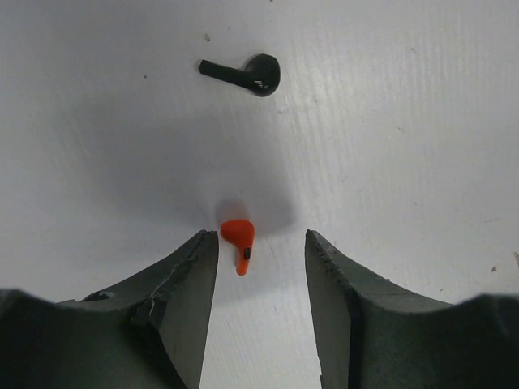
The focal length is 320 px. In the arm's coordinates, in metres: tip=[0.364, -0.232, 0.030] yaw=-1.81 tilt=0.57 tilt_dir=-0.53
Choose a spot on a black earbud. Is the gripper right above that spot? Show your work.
Black earbud: pixel (260, 76)
Where the gripper would land: (256, 226)
Offset right in the picture ~ 0.000 m
Offset up in the picture ~ 0.070 m
Picture right, in the arm's axes = (cos(yaw), sin(yaw)) = (cos(-1.81), sin(-1.81)) = (-0.237, -0.972)
Picture up, in the arm's axes = (-sin(yaw), cos(yaw)) = (0.972, -0.237)
Move = offset right * picture right + offset up * picture up = 0.000 * (-0.237, -0.972) + 0.070 * (0.972, -0.237) = (0.068, -0.017) m
Target = tip + move = (0.364, -0.232) + (0.068, -0.017) = (0.432, -0.249) m
Distance to move = sqrt(0.068**2 + (-0.017)**2) = 0.070 m
Lined up (within 0.02 m)? 0.070 >= 0.02, so no
